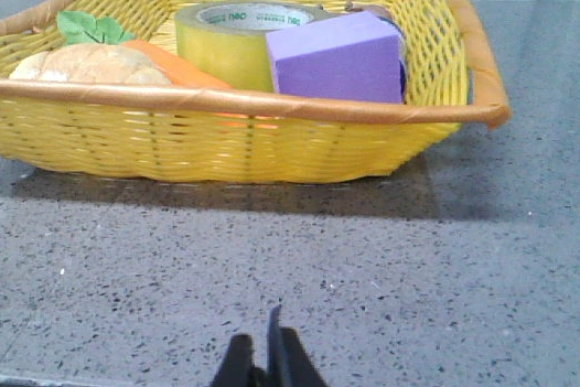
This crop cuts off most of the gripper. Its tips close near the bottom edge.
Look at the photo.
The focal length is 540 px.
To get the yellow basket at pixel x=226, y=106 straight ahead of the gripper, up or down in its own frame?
Up.
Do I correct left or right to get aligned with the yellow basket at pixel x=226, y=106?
Left.
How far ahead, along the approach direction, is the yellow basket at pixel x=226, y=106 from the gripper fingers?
Approximately 0.140 m.
